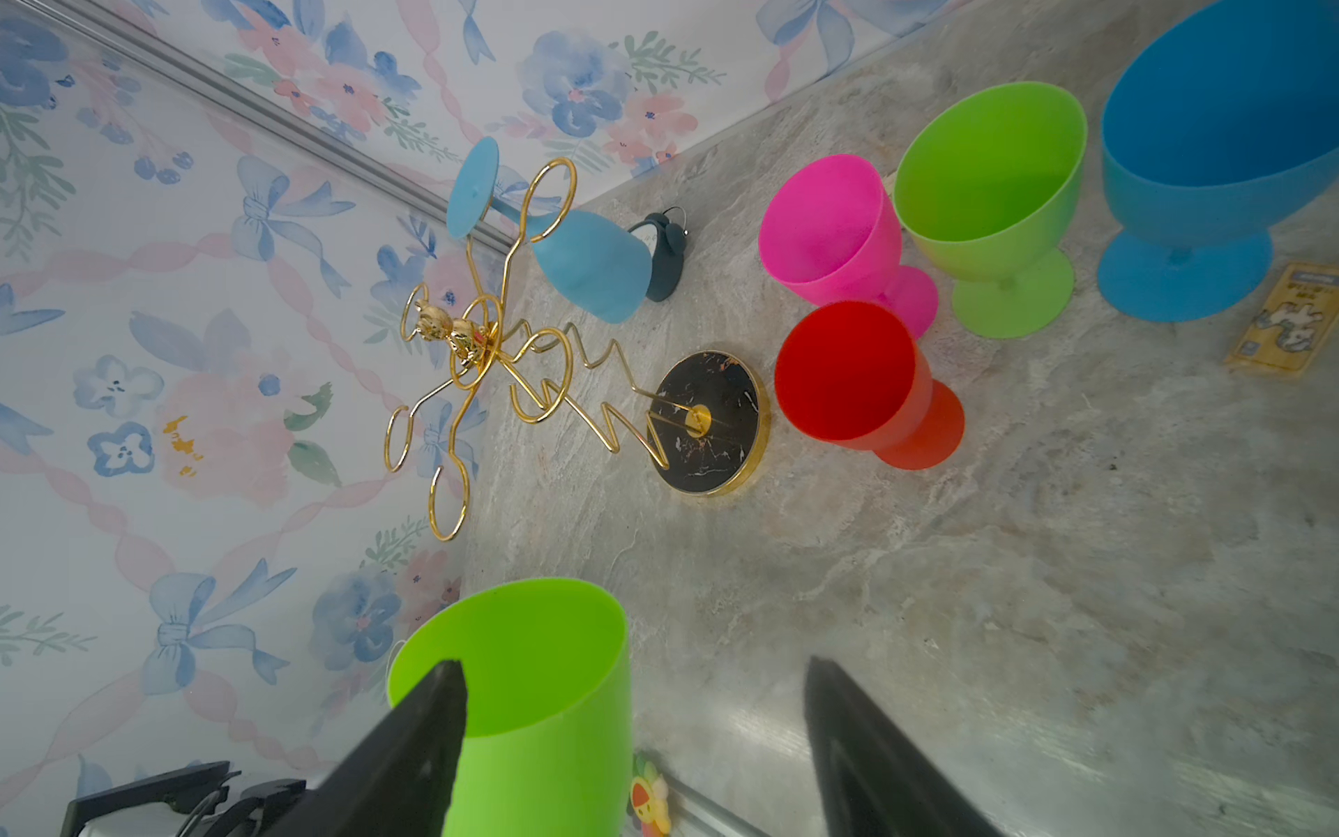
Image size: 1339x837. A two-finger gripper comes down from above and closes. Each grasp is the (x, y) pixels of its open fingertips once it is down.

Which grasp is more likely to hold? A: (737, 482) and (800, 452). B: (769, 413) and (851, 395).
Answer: B

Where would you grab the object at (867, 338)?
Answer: [[831, 447], [922, 341]]

